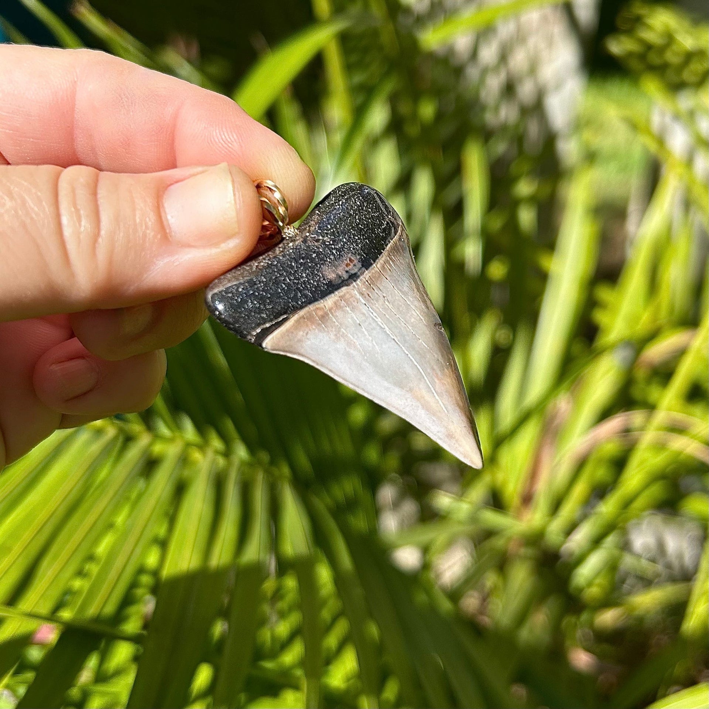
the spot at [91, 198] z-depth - 13 cm
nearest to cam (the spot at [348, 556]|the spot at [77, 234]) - the spot at [77, 234]
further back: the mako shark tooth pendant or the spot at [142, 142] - the spot at [142, 142]
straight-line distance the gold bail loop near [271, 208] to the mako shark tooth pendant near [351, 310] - 3 cm
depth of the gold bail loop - 15 cm
